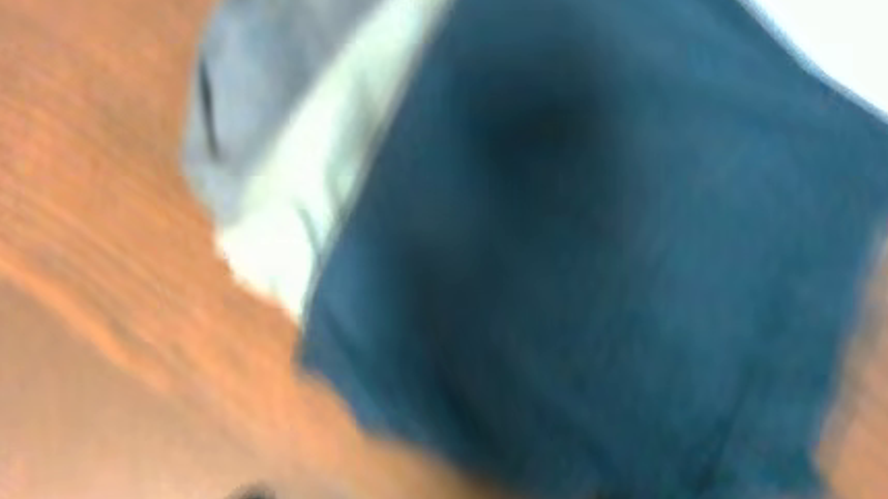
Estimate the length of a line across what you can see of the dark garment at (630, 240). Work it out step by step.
True size ~ 27.4 cm
Endpoints: (521, 493), (734, 1)
Size in pixels = sqrt((734 - 521)**2 + (493 - 1)**2) = 536 px
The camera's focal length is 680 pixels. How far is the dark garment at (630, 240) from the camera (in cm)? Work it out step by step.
Depth = focal length * true size / size in pixels = 680 * 27.4 / 536 = 34.8 cm
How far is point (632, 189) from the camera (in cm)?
32.5
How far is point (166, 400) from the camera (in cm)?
32.9
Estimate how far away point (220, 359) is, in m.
0.34
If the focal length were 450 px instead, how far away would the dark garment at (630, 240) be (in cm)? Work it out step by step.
Depth = focal length * true size / size in pixels = 450 * 27.4 / 536 = 23.0 cm
